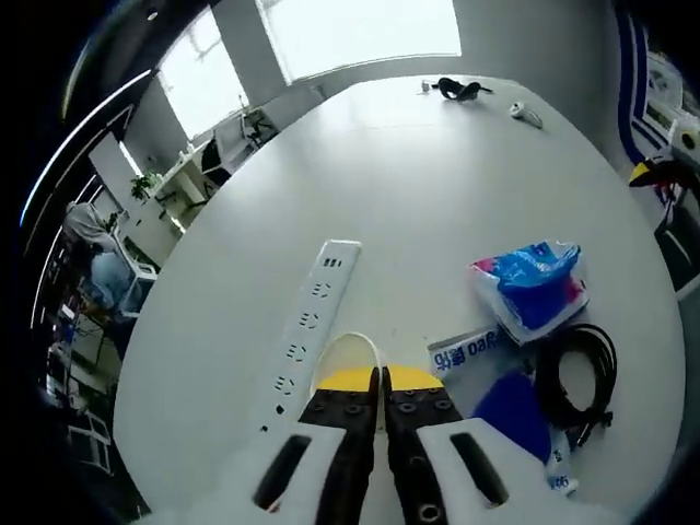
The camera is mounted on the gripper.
Query: Between the spot at pixel 439,120 and the spot at pixel 382,166, how far is it? Measure in centimeters.
Result: 28.6 centimetres
Query: Distance of the spot at pixel 382,166 from camera < 80 centimetres? (yes/no)
Result: Yes
Query: Farther one, the spot at pixel 257,338 or the spot at pixel 458,329?
Result: The spot at pixel 257,338
Query: Which is nearer in depth, the spot at pixel 439,120 or the spot at pixel 330,214?
Result: The spot at pixel 330,214
Query: From the camera, how far is the spot at pixel 199,359? Measure in centimeters.
Result: 26.5 centimetres
